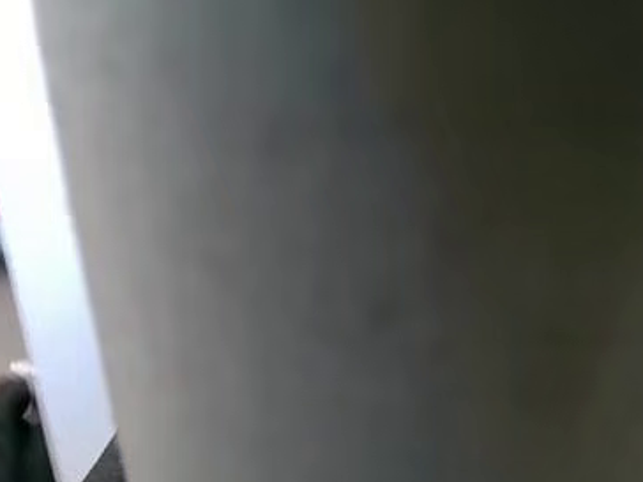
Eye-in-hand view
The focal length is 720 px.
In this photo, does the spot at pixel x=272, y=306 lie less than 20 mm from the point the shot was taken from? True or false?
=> False.
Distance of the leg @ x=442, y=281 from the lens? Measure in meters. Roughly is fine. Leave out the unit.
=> 0.05
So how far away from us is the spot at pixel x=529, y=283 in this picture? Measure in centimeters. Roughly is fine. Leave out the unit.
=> 5
